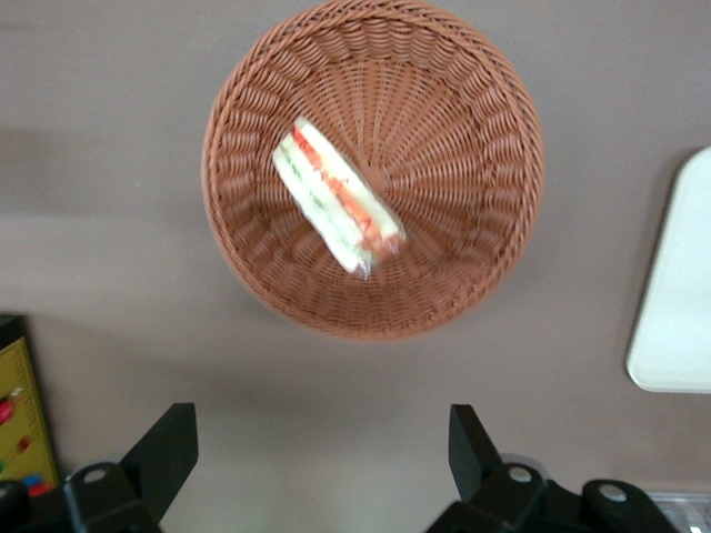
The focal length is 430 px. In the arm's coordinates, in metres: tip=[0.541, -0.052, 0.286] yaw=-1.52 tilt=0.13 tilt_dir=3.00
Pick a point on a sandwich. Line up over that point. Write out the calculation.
Sandwich: at (337, 199)
Where the gripper would land: (351, 241)
Offset right in the image ~ -0.007 m
Offset up in the image ~ 0.055 m
Image right, in the arm's axes = (cos(yaw), sin(yaw)) = (cos(-1.52), sin(-1.52)) = (0.051, -0.999)
Image up, in the arm's axes = (-sin(yaw), cos(yaw)) = (0.999, 0.051)
Move = offset right * image right + offset up * image up = -0.007 * (0.051, -0.999) + 0.055 * (0.999, 0.051) = (0.055, 0.010) m
Goal = tip + move = (0.541, -0.052) + (0.055, 0.010) = (0.596, -0.042) m
Length of the move = sqrt(0.055**2 + 0.010**2) = 0.056 m
Lined up already (within 0.02 m)? 0.056 >= 0.02, so no
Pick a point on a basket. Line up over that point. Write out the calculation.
Basket: at (488, 100)
Where the gripper would land: (351, 241)
Offset right in the image ~ 0.118 m
Offset up in the image ~ 0.131 m
Image right, in the arm's axes = (cos(yaw), sin(yaw)) = (cos(-1.52), sin(-1.52)) = (0.051, -0.999)
Image up, in the arm's axes = (-sin(yaw), cos(yaw)) = (0.999, 0.051)
Move = offset right * image right + offset up * image up = 0.118 * (0.051, -0.999) + 0.131 * (0.999, 0.051) = (0.137, -0.111) m
Goal = tip + move = (0.541, -0.052) + (0.137, -0.111) = (0.678, -0.163) m
Length of the move = sqrt(0.137**2 + (-0.111)**2) = 0.176 m
Lined up already (within 0.02 m)? 0.176 >= 0.02, so no
